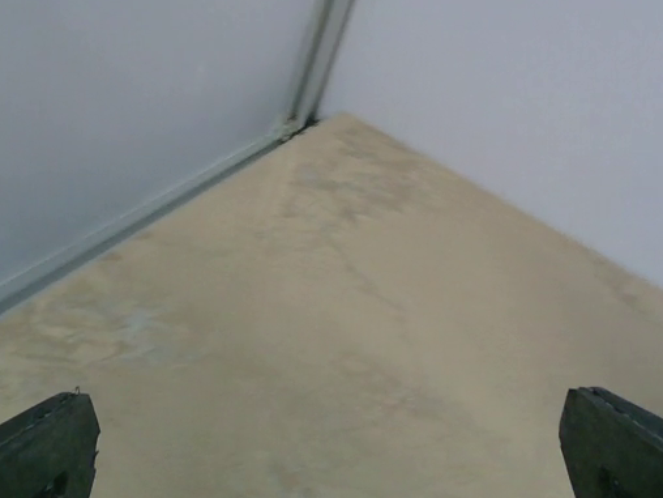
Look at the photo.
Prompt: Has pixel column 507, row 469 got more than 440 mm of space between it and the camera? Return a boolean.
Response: False

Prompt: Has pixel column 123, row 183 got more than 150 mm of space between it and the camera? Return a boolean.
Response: True

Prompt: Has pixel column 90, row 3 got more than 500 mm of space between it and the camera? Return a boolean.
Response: False

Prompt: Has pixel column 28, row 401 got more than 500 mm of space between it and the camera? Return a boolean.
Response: False

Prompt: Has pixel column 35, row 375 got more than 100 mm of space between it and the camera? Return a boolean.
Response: True

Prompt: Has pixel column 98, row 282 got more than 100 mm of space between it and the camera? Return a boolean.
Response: True

